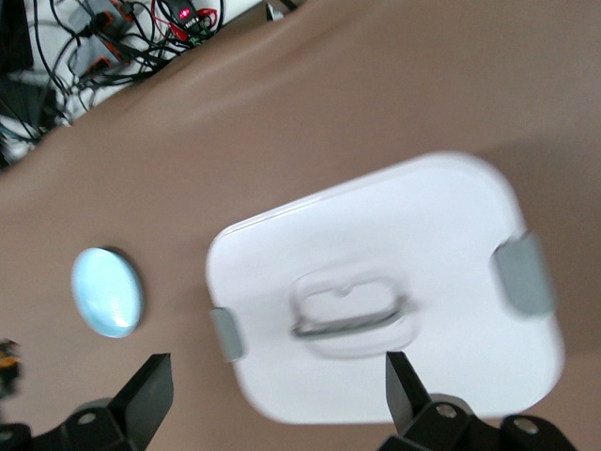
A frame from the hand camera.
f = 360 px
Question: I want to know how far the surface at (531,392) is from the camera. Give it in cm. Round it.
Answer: 30 centimetres.

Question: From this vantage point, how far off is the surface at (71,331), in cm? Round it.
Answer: 83 centimetres.

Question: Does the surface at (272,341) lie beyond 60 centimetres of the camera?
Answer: No.

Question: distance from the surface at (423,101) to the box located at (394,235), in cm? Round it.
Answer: 21 centimetres.

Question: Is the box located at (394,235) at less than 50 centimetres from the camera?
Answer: Yes.

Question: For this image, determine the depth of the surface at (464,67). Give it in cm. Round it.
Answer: 43 centimetres.

